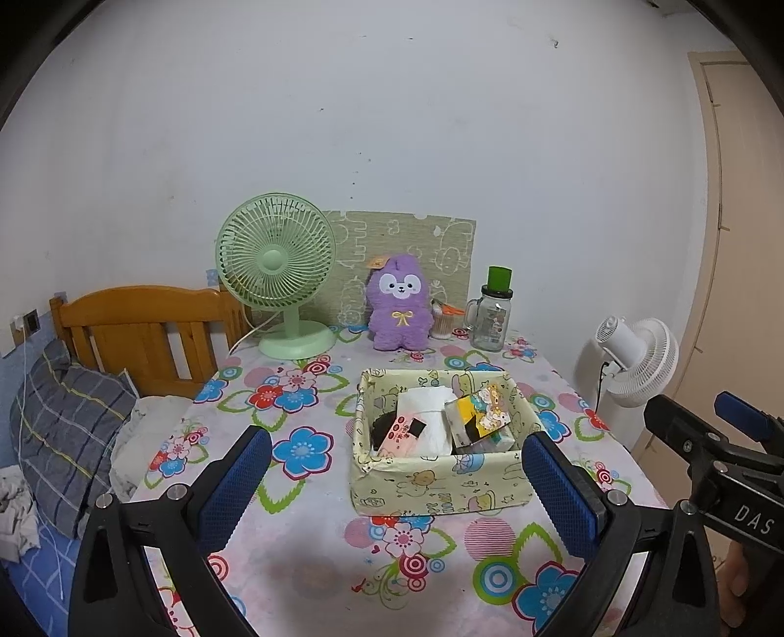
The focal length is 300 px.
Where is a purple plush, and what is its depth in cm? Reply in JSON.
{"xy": [400, 308], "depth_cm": 63.0}
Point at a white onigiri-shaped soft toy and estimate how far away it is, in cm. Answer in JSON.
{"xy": [437, 425], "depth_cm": 31.6}
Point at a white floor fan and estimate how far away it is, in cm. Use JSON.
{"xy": [637, 357], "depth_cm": 66.0}
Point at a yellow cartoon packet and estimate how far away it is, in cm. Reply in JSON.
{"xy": [483, 411], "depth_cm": 30.4}
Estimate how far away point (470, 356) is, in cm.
63.8
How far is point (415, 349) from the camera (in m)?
0.65
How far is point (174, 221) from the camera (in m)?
0.59
